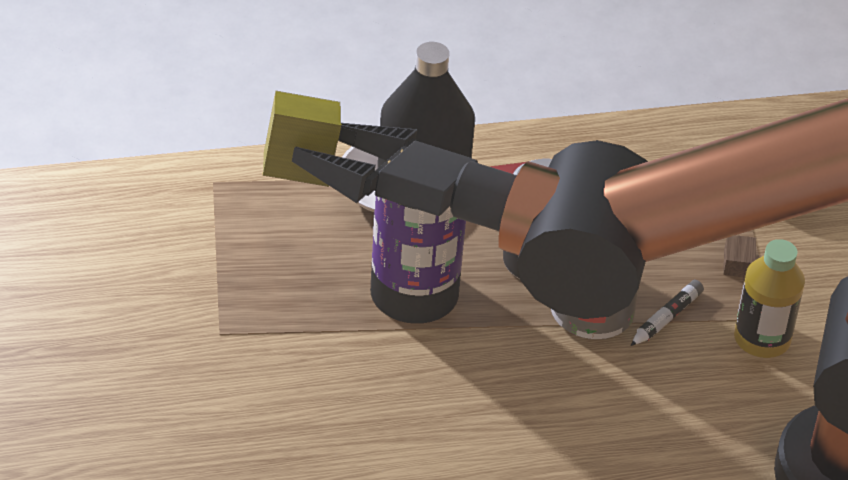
- how far away is the block located at (738, 255) from the camera in this shot
Use metres. A rough figure will do. Leave out the unit.
= 2.5
- Give an estimate of the distance between the bottle located at (411, 236) and the marker located at (668, 312). Use metres. A rough figure will do. Leave out the unit.
= 0.3
- How far away does the bottle located at (411, 236) sit from the point where this was shot? Use metres. A rough figure will do. Leave out the unit.
= 2.4
